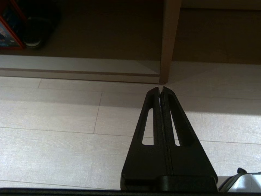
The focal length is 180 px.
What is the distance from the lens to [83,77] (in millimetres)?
832

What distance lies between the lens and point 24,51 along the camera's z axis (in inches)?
34.11

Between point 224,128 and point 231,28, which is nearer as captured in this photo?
point 224,128

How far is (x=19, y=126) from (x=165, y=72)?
65.6cm

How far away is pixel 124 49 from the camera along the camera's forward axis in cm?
82.2

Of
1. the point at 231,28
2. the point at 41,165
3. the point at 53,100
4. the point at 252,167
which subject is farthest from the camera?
the point at 231,28

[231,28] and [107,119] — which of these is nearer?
[107,119]

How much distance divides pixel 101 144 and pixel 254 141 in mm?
599

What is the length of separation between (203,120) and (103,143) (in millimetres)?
417

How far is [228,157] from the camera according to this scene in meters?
0.64

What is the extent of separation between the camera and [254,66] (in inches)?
31.25

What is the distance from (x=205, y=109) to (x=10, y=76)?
3.054 ft

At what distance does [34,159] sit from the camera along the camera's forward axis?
719 mm

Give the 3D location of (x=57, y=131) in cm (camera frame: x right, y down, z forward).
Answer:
(-29.8, 13.7, 75.9)

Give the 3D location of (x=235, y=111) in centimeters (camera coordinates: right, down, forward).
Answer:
(44.1, 5.7, 70.9)

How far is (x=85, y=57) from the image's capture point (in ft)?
2.69

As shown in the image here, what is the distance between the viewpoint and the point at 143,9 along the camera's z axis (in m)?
0.93
